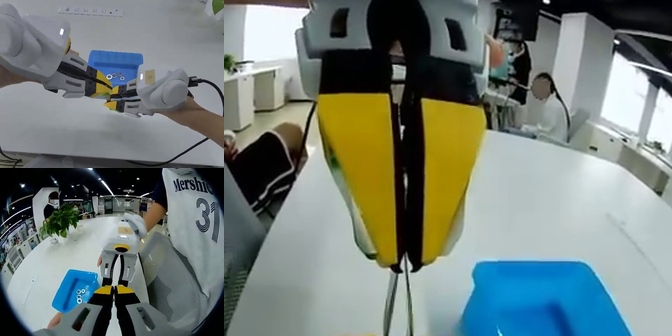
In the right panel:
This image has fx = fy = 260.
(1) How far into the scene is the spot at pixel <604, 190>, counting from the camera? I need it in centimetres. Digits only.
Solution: 60.6
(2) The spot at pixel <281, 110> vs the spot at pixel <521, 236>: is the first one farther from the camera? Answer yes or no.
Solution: Yes.
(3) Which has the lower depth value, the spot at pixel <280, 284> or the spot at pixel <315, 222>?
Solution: spot at pixel <280, 284>
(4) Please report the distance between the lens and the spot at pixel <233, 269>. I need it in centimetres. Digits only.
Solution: 17.5
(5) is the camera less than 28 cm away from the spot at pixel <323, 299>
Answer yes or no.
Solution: Yes.
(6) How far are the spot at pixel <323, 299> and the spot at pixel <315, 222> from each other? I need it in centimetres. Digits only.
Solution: 10.7
